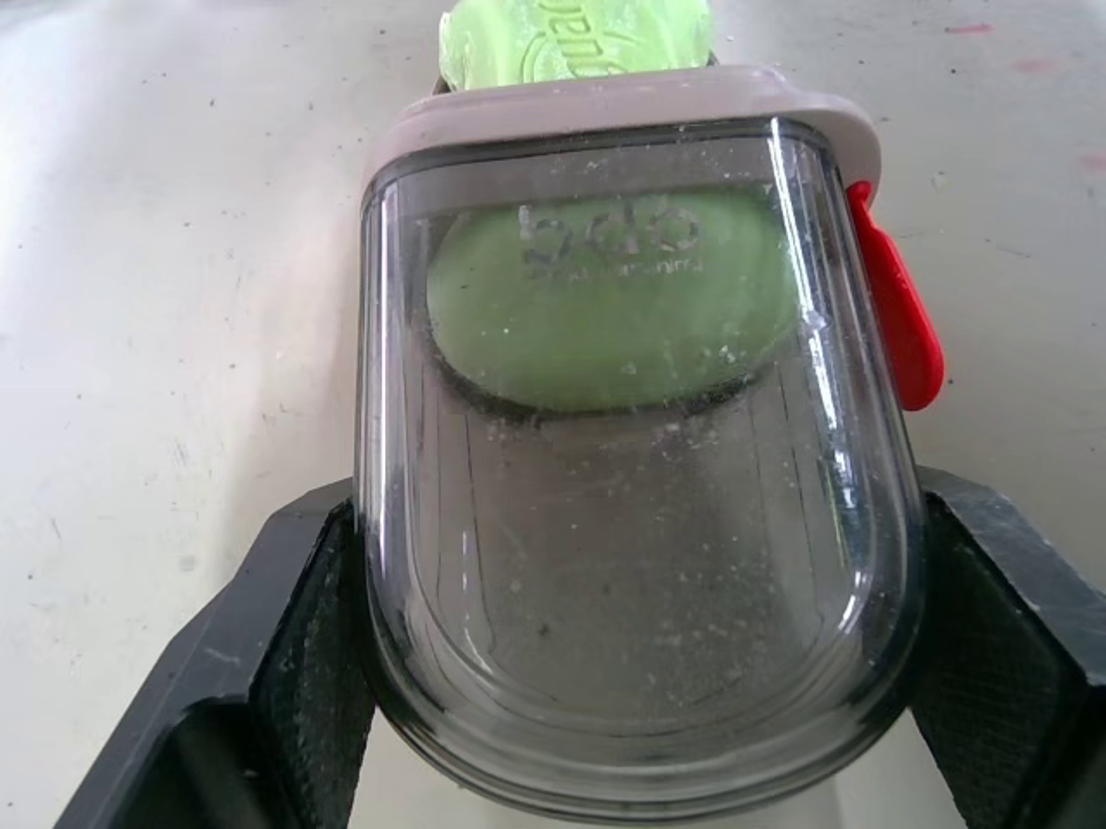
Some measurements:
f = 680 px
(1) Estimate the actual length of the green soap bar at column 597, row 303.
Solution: About 4.5 centimetres.
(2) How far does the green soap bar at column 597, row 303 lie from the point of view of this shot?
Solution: About 8.4 centimetres.
